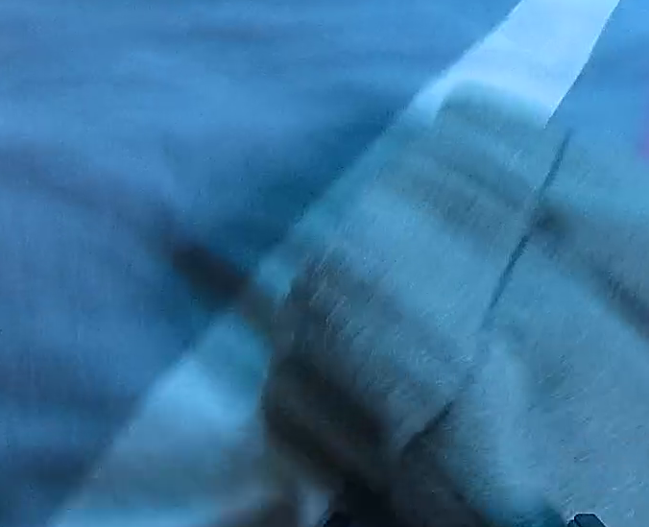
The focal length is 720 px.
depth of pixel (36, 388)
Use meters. 0.173 meters, roughly.
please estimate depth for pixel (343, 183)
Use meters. Pixel (343, 183) sits about 0.249 meters away.
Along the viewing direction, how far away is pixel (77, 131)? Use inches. Its depth is about 9.4 inches.
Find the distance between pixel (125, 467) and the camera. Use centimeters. Roughly 16.5 centimeters.
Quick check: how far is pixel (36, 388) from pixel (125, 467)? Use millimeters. It's about 32 millimeters.
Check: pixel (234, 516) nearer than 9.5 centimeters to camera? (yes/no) No
